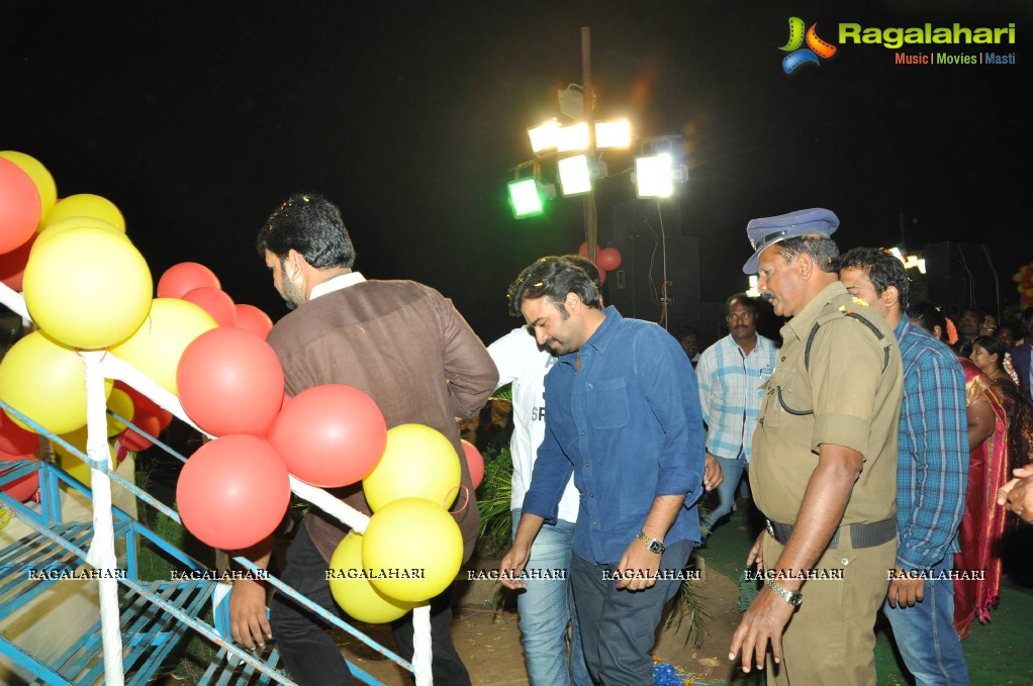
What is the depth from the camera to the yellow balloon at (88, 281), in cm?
141.5
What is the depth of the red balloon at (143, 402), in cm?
263.9
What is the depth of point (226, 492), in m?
1.426
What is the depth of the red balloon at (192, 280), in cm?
251.4
